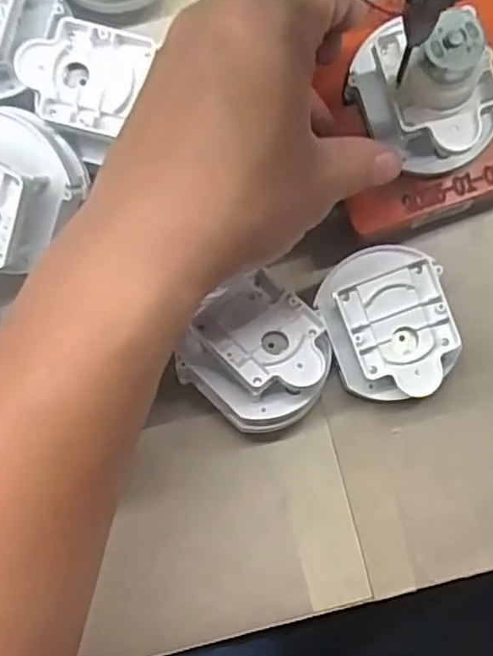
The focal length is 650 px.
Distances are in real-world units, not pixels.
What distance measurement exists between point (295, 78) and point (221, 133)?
3.3 cm

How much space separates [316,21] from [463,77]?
0.227 ft

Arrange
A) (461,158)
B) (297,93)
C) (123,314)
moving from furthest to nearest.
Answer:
(461,158) > (297,93) > (123,314)

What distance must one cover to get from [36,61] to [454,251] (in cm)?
20.9

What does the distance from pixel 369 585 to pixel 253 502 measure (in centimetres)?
7.2

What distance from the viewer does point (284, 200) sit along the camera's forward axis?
0.727 ft

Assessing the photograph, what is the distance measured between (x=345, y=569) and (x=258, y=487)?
2.40 inches

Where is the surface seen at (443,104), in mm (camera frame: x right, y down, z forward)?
(81, -89, 273)

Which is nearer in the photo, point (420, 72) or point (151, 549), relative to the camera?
point (420, 72)

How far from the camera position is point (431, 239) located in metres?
0.331

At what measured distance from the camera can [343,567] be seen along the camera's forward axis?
31.4 centimetres

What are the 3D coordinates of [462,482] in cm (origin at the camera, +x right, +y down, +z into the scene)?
(10.9, 7.8, 31.4)

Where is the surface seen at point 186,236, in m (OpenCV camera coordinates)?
(-0.018, -0.027, 0.204)

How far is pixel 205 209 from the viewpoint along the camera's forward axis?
20.5 cm

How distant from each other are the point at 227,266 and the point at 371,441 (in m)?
0.147

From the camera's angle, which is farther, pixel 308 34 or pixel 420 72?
pixel 420 72

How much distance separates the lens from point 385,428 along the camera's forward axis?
319 mm

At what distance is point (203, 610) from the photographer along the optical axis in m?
0.317

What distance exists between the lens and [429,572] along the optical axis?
1.011ft

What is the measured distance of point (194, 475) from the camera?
0.323 metres

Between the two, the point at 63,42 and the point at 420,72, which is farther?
the point at 63,42

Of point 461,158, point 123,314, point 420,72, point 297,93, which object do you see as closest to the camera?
point 123,314

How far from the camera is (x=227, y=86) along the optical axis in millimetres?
210
